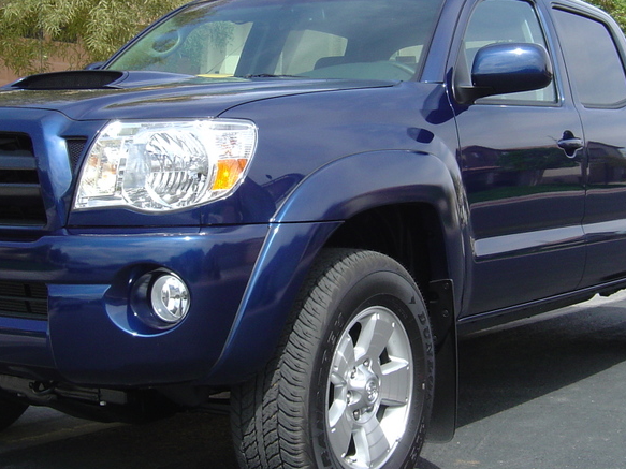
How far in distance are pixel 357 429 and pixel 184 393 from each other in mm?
638

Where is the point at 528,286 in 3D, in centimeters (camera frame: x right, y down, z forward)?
(89, 21, 468)

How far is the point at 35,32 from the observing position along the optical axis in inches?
437

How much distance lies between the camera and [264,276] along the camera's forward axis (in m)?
3.26

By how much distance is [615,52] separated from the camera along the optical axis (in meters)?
5.98

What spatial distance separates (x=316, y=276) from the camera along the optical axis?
11.5ft

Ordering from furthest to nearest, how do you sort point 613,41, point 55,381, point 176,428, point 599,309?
point 599,309
point 613,41
point 176,428
point 55,381

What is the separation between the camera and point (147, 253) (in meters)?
3.14

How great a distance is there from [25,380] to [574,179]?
2.59 meters

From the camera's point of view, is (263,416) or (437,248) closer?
(263,416)

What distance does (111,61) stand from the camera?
521cm

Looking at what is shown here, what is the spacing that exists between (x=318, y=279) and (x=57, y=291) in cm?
81

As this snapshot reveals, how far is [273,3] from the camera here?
497cm

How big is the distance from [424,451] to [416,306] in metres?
1.07

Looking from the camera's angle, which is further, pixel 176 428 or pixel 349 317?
pixel 176 428

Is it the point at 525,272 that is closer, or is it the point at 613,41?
the point at 525,272

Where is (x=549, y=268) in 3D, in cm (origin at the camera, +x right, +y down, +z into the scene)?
(100, 14, 478)

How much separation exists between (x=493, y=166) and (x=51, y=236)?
1.87 metres

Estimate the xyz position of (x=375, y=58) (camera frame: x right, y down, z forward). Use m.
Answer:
(0.25, -0.70, 4.44)

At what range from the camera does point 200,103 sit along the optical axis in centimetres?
341

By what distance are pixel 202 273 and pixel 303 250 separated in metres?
0.36

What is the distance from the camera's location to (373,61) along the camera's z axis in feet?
14.5

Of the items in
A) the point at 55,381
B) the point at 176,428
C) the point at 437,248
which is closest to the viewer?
the point at 55,381
